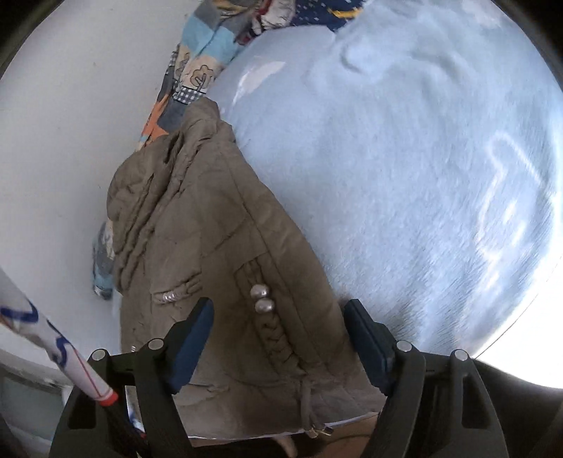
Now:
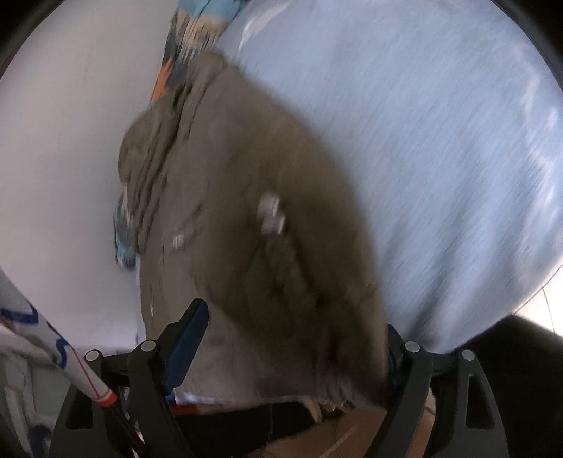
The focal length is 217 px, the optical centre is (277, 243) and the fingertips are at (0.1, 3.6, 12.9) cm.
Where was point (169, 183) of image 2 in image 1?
[158, 235]
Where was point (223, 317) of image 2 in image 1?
[213, 363]
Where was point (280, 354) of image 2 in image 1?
[267, 394]
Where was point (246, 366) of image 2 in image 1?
[234, 404]
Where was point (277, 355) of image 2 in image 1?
[264, 394]
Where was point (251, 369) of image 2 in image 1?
[238, 406]
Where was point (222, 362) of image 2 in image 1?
[209, 402]
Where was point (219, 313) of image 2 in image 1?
[208, 360]
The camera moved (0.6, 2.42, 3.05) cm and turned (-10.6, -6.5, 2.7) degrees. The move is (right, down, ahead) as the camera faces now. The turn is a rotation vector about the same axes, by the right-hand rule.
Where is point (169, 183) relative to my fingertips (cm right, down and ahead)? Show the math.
In image 1: (158, 235)
Lens distortion: too large to triangulate
Depth by eye ≈ 26.9 cm
Right of the camera ≈ -15.2 cm
Down from the camera ≈ -8.3 cm
Offset = (right, down, depth) - fingertips = (-15.2, -8.3, 26.9) - (0.1, 3.6, 12.9) = (-15.3, -11.9, 14.0) cm
Between the fingers? no
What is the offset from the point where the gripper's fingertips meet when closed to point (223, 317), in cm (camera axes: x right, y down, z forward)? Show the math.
In image 1: (213, 363)
Lens distortion: too large to triangulate
Depth by eye ≈ 14.6 cm
Right of the camera ≈ -3.9 cm
Down from the camera ≈ 5.4 cm
Offset = (right, down, depth) - fingertips = (-3.9, 5.4, 14.6) - (0.1, 3.6, 12.9) = (-4.0, 1.8, 1.7) cm
Between the fingers? no
